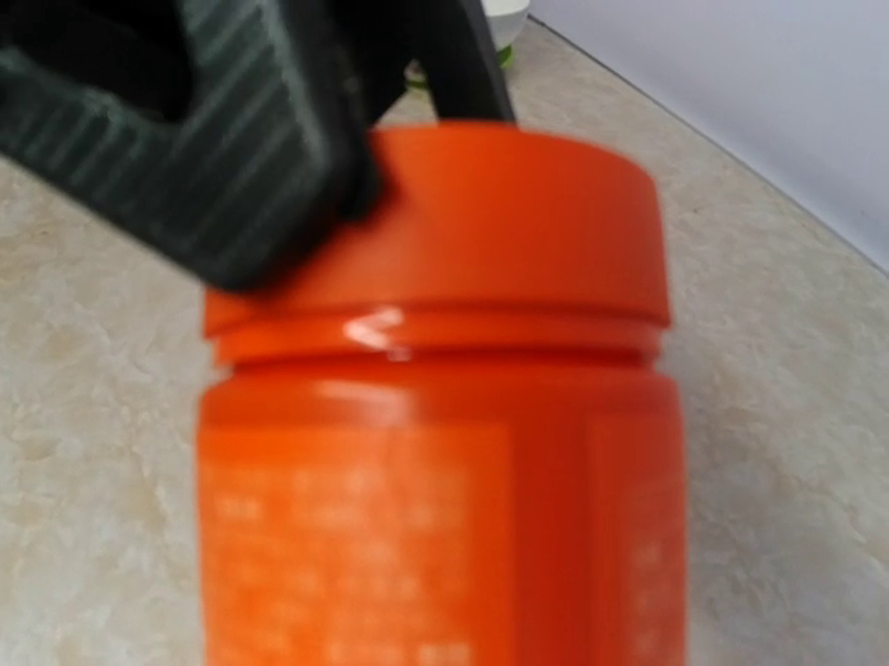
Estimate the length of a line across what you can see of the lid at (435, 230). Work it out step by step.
Actual span: about 1.6 cm
Edges: (433, 127), (437, 304)
Apparent span = sqrt((437 - 433)^2 + (304 - 127)^2) = 177 px
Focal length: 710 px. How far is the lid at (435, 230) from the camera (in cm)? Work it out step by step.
Distance from the camera = focal length * actual span / apparent span = 710 * 1.6 / 177 = 6.4 cm
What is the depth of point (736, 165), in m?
0.57
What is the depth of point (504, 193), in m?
0.06
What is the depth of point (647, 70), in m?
0.68
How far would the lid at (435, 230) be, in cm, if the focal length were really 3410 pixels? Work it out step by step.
Distance from the camera = focal length * actual span / apparent span = 3410 * 1.6 / 177 = 30.8 cm
